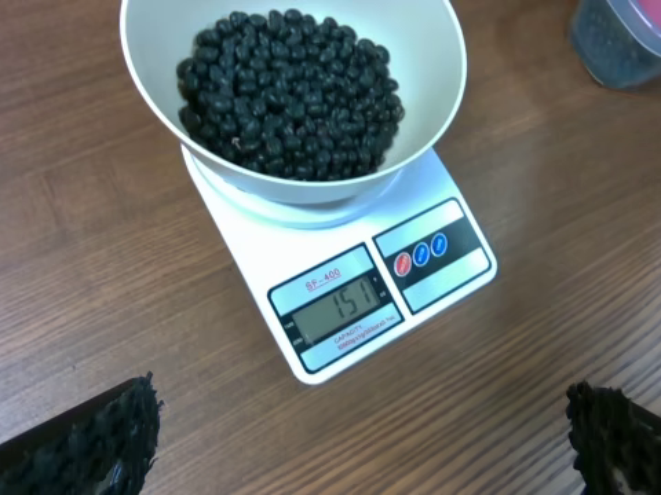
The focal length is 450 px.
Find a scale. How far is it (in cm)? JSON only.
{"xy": [357, 263], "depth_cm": 27.5}
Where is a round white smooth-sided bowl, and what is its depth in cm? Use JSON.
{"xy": [412, 26], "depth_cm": 26.9}
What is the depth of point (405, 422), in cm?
27.6
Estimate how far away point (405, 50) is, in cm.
28.0
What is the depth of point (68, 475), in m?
0.069
